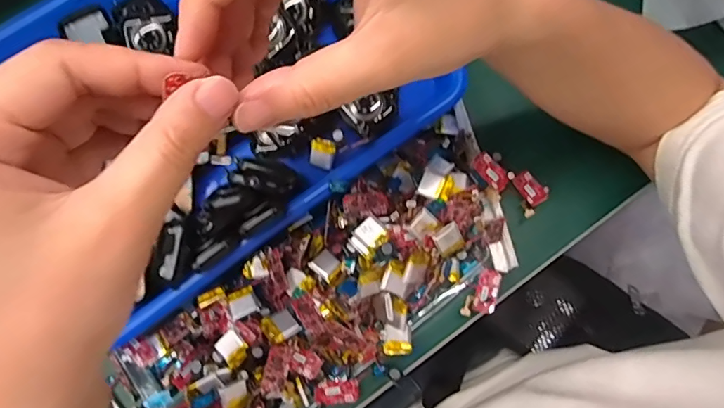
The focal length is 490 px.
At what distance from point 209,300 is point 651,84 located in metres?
0.293

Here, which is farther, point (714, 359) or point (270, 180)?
point (270, 180)

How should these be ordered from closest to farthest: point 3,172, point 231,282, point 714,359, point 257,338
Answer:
point 3,172
point 714,359
point 257,338
point 231,282

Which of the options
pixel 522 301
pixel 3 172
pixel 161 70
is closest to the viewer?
pixel 3 172

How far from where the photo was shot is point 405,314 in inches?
12.82

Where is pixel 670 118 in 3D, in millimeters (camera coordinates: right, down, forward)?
(182, -50, 286)

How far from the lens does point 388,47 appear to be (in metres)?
0.163

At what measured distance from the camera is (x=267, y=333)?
0.311 meters

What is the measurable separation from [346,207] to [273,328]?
92 mm

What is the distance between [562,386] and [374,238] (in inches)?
5.81

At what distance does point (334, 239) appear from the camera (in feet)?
1.105

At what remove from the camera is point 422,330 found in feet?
1.130

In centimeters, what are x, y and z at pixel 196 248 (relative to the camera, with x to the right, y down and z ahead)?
(-10.8, 2.9, 31.7)

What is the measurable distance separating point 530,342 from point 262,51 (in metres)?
0.368

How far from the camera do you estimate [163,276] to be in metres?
0.325

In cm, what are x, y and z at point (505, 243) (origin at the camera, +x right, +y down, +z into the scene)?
(10.1, 2.8, 34.4)

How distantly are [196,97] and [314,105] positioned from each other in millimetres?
37

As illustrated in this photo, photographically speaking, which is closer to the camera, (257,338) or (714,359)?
(714,359)

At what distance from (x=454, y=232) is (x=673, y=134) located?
14.3 centimetres

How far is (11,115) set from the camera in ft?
0.414

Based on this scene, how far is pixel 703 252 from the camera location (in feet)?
0.919

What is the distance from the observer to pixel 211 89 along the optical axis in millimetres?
148

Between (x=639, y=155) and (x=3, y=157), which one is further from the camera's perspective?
(x=639, y=155)
